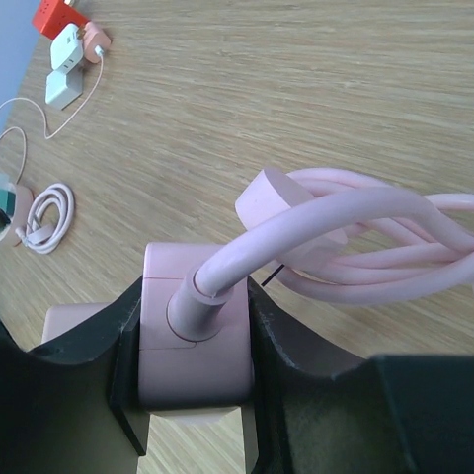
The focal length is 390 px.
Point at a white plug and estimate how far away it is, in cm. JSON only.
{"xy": [66, 49], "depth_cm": 54.9}
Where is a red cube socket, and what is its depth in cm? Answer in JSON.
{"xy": [48, 24], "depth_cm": 58.3}
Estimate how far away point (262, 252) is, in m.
0.082
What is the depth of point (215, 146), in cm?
38.8
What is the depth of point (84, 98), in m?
0.575
